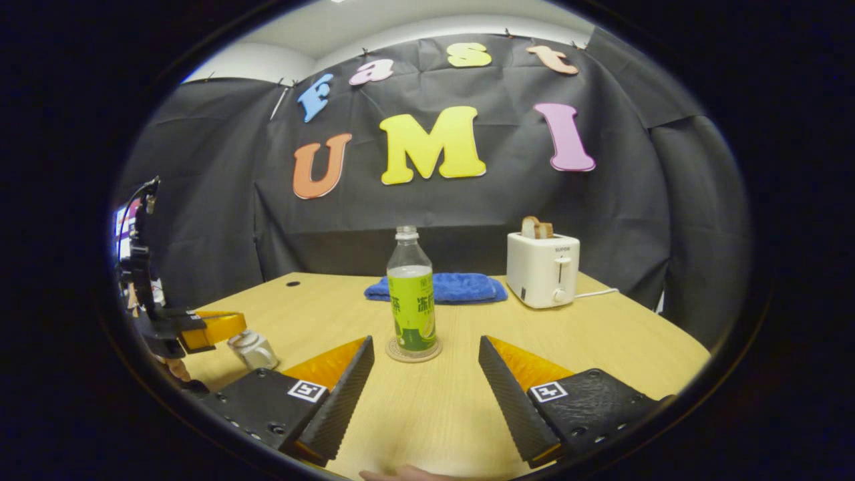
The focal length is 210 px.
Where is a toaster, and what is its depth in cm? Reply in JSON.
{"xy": [542, 258], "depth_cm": 38.1}
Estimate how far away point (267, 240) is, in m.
0.850
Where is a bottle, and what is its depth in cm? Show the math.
Location: (408, 268)
Edge pixels: (389, 292), (432, 289)
Span in pixels = sqrt((432 - 389)**2 + (292 - 289)**2) = 43 px
True span ~ 5.7 cm
Depth = focal length * true span / span in pixels = 210 * 5.7 / 43 = 27.8 cm
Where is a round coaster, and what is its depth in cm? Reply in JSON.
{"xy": [393, 349], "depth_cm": 30.6}
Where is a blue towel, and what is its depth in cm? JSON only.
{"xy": [458, 288], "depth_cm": 51.1}
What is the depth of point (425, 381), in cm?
23.4
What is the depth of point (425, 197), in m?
0.665
